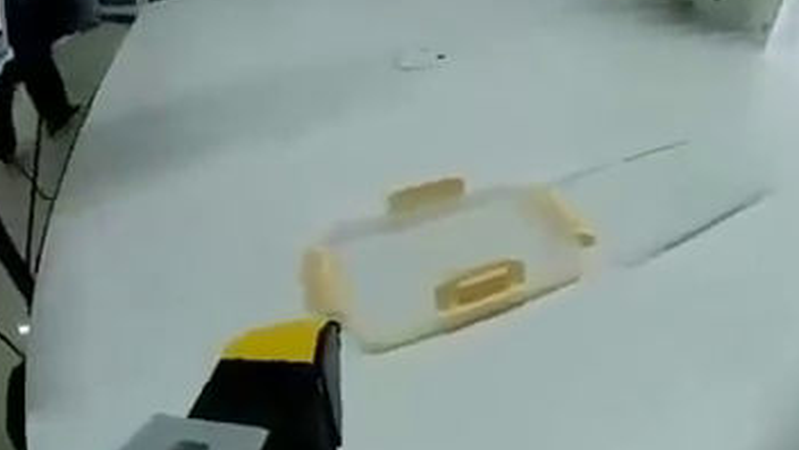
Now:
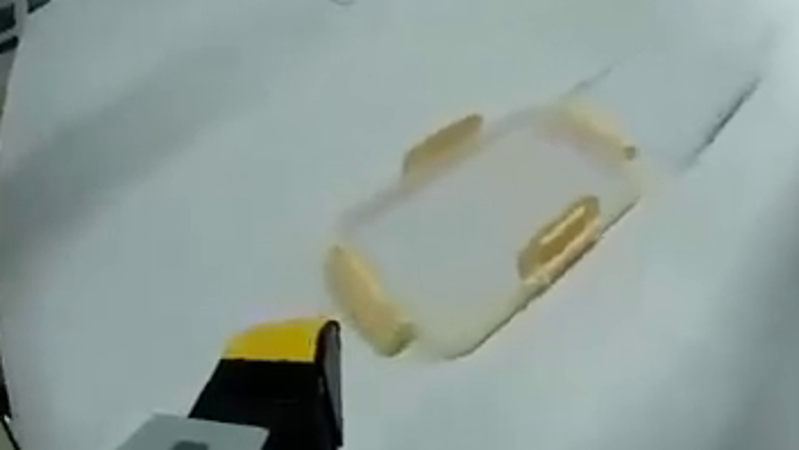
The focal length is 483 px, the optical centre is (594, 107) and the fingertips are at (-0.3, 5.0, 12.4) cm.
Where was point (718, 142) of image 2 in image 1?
[680, 248]
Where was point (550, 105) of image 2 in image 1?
[535, 187]
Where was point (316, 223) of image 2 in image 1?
[313, 231]
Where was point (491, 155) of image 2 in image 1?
[471, 216]
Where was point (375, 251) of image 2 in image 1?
[346, 262]
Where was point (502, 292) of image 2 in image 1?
[425, 318]
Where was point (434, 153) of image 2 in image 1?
[418, 201]
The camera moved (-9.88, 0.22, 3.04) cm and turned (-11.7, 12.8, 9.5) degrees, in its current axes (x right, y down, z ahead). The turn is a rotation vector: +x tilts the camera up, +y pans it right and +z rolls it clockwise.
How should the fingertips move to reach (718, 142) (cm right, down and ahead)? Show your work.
In image 1: (680, 248)
Lens distortion: small
With the camera's turn undone = (680, 248) rotated by (11.7, -12.8, -9.5) degrees = (583, 138)
Disparity in x = 583 − 718 = -135 px
Pixels from centre = 583 − 594 = -11 px
Depth = (focal length × move right − pixels from centre × move ahead) / disparity = (483 × (-9.88) − (-11) × 3.04) / (-135) = (-4772.04 − (-33.44)) / (-135) = -4738.6 / (-135) = 35.1 cm
Right of the camera ≈ 9.3 cm
Down from the camera ≈ 2.5 cm
Offset = (right, down, depth) − fingertips = (9.3, 2.5, 35.1) − (-0.3, 5.0, 12.4) = (9.6, -2.5, 22.7) cm
Would closing now pinch that exact spot? no
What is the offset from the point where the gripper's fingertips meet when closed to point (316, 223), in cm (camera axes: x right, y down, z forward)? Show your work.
In image 1: (313, 231)
Lens distortion: too large to triangulate
Estimated depth ≈ 24.6 cm
Right of the camera ≈ -16.5 cm
Down from the camera ≈ 6.9 cm
Offset = (right, down, depth) − fingertips = (-16.5, 6.9, 24.6) − (-0.3, 5.0, 12.4) = (-16.2, 1.9, 12.2) cm
Would closing now pinch that exact spot? no
